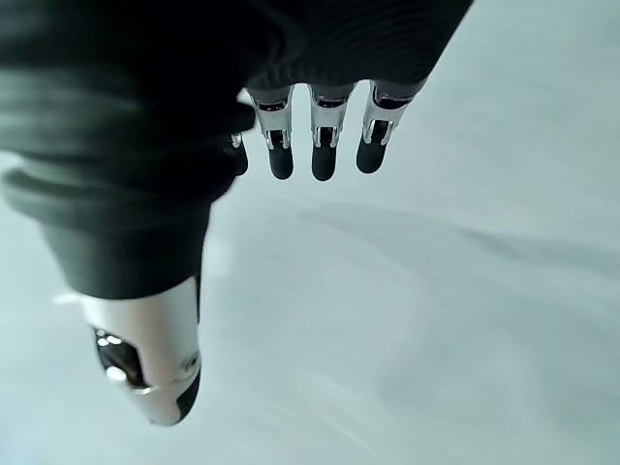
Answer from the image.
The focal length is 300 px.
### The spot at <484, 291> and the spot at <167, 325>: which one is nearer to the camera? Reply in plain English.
The spot at <167, 325> sits closer.

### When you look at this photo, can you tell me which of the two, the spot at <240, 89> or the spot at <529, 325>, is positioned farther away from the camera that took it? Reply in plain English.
The spot at <529, 325> sits farther back.

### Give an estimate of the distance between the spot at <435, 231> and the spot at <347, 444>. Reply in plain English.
About 17.1cm apart.

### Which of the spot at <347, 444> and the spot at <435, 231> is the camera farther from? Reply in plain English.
It would be the spot at <435, 231>.

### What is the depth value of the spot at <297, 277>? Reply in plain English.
That's 22.2cm.

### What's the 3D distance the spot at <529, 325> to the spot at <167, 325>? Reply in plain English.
roughly 28.1cm

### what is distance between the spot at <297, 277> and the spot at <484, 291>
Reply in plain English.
roughly 15.2cm

